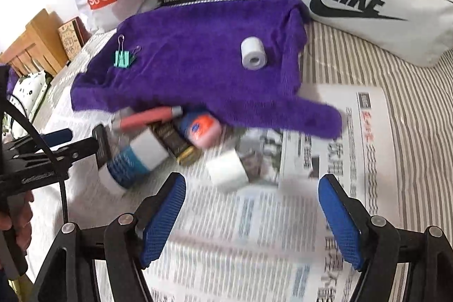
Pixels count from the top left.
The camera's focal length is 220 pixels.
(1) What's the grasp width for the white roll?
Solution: 2.8 cm
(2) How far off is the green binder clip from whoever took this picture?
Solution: 30.4 cm
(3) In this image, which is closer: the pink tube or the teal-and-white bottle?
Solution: The teal-and-white bottle
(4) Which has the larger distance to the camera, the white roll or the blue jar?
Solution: The white roll
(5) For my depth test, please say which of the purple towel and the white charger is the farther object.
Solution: The purple towel
